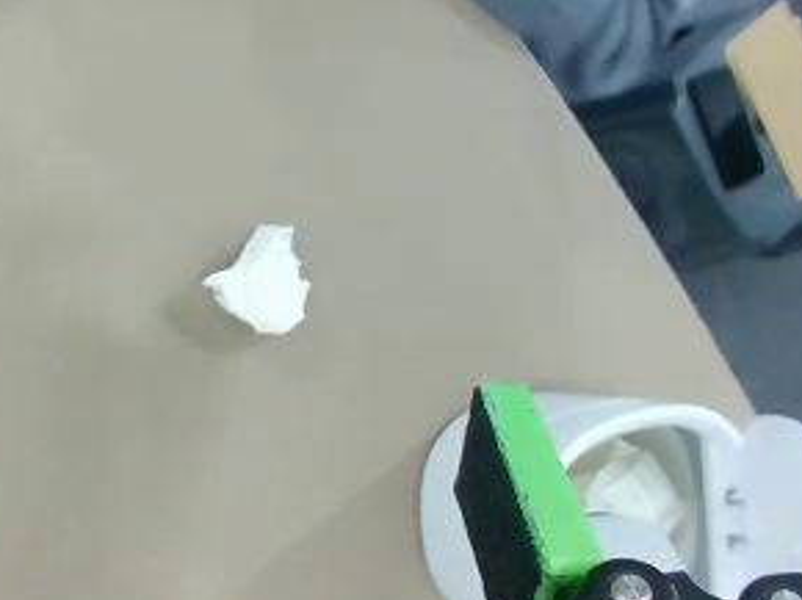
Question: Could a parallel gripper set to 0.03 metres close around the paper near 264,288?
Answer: No

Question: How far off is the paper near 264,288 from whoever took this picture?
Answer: 0.505 metres

